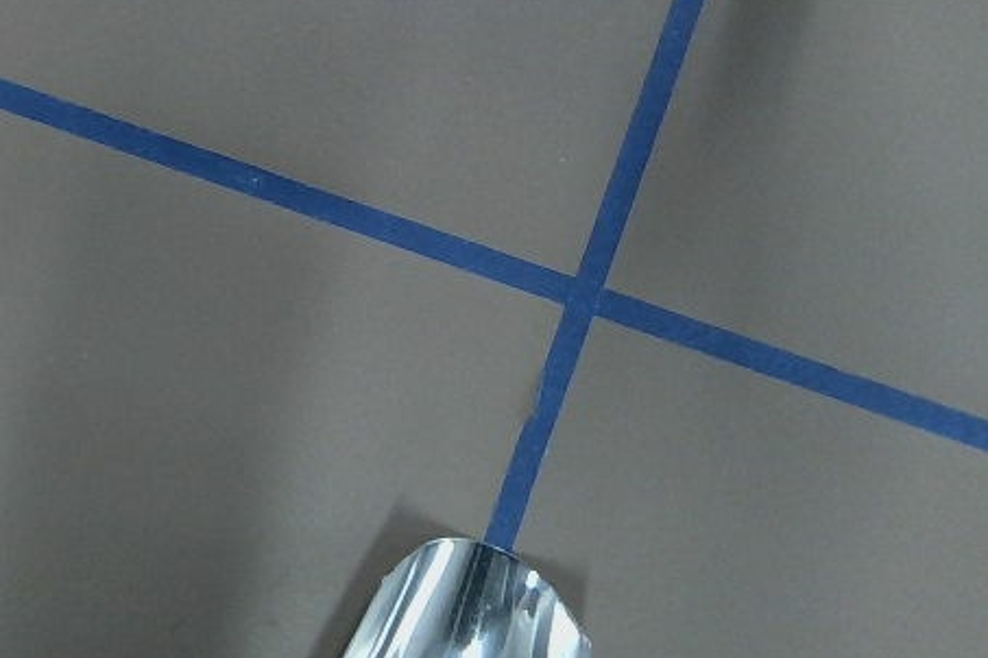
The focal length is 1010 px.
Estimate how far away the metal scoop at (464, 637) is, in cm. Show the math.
True size ~ 7.4 cm
Edges: (354, 637), (585, 637)
Size in the image = 585 - 354 = 231 px
Depth = focal length * true size / size in the image = 1010 * 7.4 / 231 = 32.4 cm
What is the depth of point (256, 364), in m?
0.339
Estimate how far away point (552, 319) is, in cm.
33.9
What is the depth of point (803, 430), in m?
0.338
